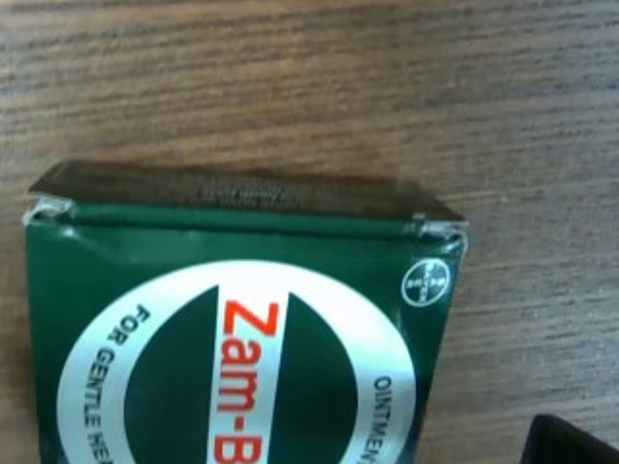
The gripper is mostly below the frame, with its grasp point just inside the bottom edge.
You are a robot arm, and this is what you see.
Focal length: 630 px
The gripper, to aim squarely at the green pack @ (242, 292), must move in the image up.
